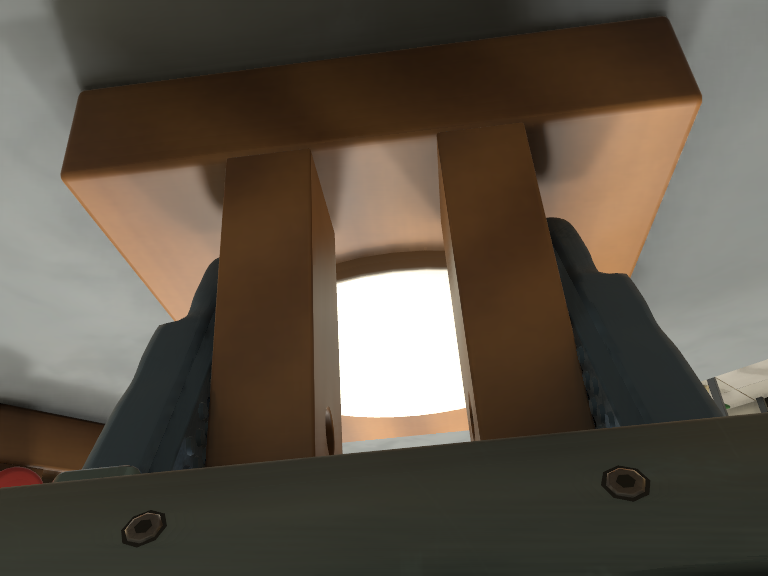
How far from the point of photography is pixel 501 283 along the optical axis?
0.123m

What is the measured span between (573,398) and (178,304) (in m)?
0.126

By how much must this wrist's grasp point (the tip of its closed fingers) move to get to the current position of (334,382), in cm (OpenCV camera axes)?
(-1.2, 2.3, -2.2)

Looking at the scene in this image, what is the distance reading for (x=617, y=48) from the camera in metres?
0.150

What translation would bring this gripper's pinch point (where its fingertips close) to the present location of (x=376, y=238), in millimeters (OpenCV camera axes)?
(-4, -9, 11)

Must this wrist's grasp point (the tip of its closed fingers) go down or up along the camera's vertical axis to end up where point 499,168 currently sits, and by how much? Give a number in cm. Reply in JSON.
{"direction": "up", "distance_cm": 2.0}

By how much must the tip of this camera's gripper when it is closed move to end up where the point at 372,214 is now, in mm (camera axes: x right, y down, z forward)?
(-5, -14, 3)

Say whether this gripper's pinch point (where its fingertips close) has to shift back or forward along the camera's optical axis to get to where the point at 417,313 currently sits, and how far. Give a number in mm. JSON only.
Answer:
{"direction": "forward", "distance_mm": 35}

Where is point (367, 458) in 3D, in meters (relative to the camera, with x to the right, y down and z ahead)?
(-0.002, 0.019, 0.077)

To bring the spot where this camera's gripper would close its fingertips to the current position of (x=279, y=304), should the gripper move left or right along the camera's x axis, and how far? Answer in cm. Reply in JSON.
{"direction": "left", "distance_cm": 2.1}

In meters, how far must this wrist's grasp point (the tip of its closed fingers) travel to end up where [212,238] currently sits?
0.047

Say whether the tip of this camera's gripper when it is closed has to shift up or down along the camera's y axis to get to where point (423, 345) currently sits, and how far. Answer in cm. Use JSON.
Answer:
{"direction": "down", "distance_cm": 2.2}

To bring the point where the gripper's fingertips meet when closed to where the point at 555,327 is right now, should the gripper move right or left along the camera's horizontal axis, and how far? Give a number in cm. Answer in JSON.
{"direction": "right", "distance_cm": 2.8}

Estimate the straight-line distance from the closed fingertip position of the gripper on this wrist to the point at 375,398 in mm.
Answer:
102

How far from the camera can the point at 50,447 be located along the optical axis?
32.5cm

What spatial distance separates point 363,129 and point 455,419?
0.599ft

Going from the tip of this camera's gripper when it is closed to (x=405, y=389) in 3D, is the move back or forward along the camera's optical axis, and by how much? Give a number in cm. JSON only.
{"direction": "forward", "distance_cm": 8.5}

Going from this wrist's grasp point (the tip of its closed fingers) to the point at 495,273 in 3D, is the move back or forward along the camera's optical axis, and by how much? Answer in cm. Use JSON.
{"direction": "back", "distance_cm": 4.0}

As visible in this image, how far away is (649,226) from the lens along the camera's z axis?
179 mm

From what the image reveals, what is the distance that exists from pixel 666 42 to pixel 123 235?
13.5cm
